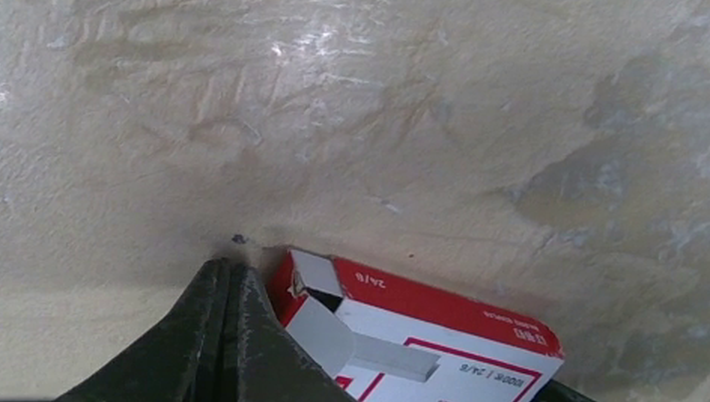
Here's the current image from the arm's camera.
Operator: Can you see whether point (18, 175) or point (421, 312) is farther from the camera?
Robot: Point (421, 312) lies farther out.
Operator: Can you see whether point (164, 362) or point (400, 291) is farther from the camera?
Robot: Point (400, 291) lies farther out.
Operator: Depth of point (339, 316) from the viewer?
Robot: 5.8 inches from the camera.
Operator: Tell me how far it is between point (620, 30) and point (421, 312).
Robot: They're about 2.9 inches apart.
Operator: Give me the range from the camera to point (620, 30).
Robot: Somewhere near 5.4 inches.
